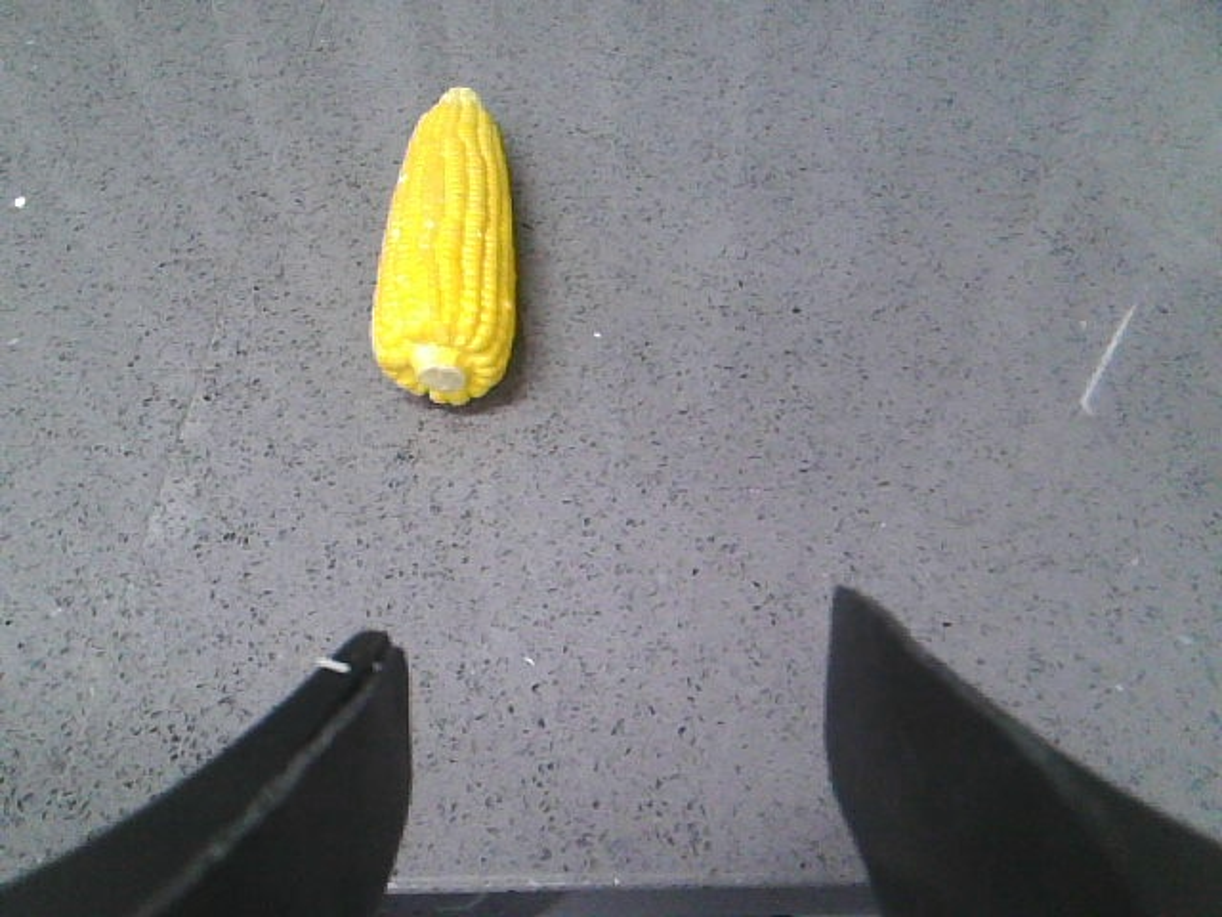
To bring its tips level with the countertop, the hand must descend 16.4 cm.
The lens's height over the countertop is 27.6 cm.
